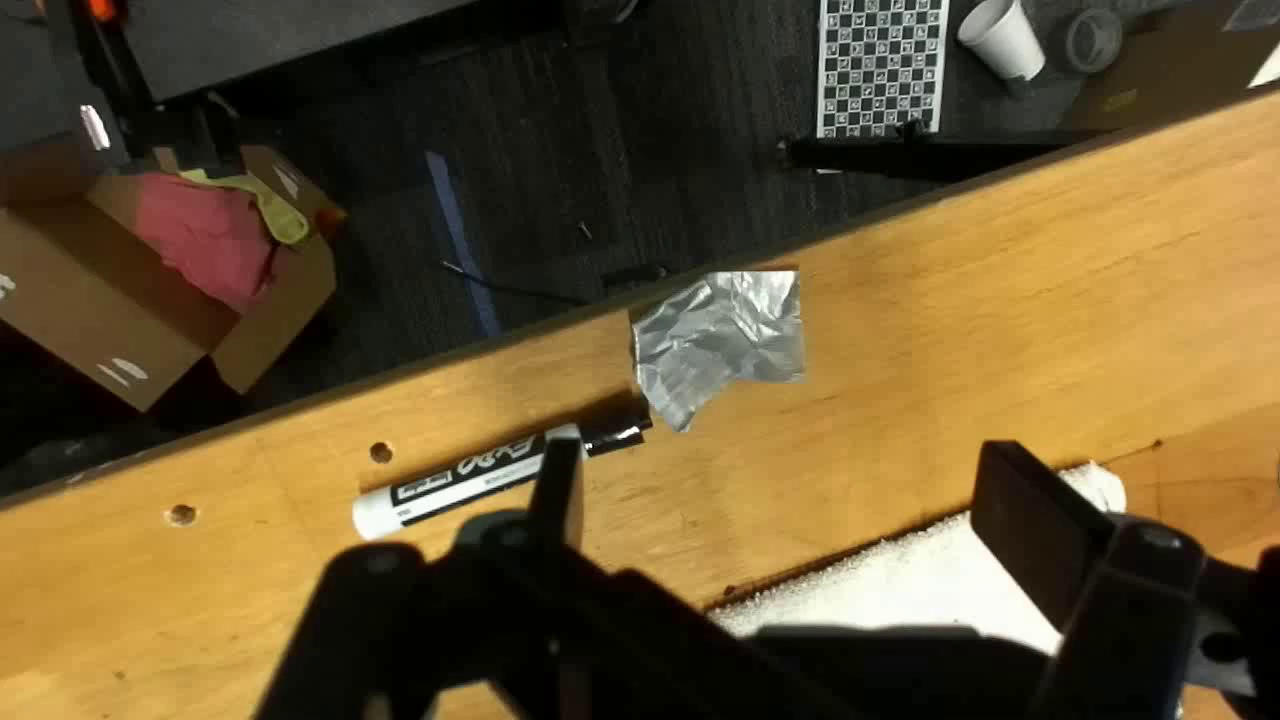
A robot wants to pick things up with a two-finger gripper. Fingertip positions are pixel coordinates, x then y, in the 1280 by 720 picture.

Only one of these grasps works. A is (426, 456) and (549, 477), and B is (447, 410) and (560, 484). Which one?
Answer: B

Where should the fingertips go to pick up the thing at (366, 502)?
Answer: [[436, 439], [472, 516]]

